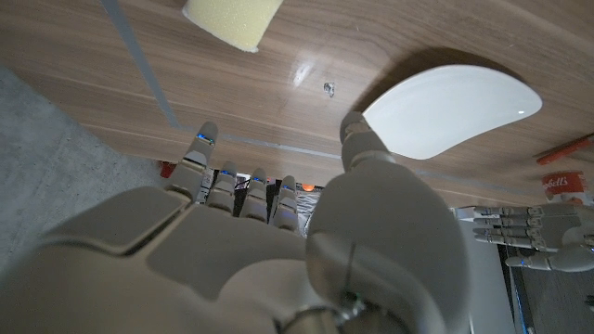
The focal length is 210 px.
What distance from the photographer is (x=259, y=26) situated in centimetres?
20.6

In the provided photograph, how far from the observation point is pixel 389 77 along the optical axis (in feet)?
0.907

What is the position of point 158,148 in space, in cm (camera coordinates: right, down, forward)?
(-35.4, -5.6, 54.1)

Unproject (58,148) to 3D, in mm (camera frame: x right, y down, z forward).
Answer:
(-469, -43, 411)

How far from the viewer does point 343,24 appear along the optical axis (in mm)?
218

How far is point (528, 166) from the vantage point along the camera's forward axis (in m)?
0.482

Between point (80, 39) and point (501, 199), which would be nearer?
point (80, 39)

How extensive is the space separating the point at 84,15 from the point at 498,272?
2.242 meters

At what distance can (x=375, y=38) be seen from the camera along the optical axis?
8.99 inches

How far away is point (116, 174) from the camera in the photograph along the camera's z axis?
0.606 metres

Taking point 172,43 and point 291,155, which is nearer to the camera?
point 172,43

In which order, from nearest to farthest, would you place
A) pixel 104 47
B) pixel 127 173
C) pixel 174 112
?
1. pixel 104 47
2. pixel 174 112
3. pixel 127 173

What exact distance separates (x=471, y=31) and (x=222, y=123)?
15.11 inches

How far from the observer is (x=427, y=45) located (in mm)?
232

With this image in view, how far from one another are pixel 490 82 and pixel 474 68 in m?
0.040

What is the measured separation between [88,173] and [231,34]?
0.535 meters

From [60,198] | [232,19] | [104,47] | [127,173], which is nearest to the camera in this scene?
[232,19]

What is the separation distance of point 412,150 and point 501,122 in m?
0.129

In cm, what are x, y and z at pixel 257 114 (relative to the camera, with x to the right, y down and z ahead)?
(-6.4, -9.6, 37.3)

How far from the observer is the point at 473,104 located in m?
0.283

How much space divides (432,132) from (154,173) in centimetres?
94.9

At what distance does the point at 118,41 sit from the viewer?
256 mm

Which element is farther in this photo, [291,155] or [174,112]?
[291,155]
